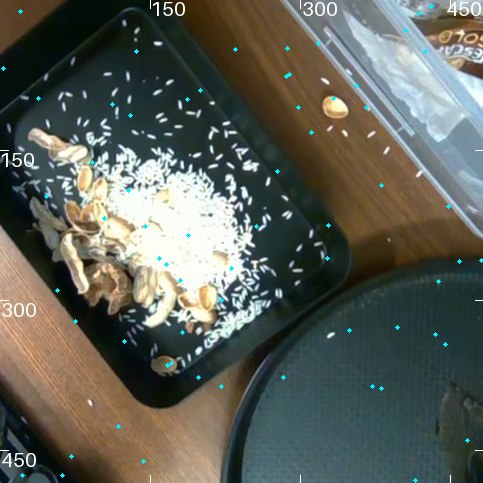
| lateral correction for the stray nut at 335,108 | right |
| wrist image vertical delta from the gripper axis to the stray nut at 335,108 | up: 0.7in |
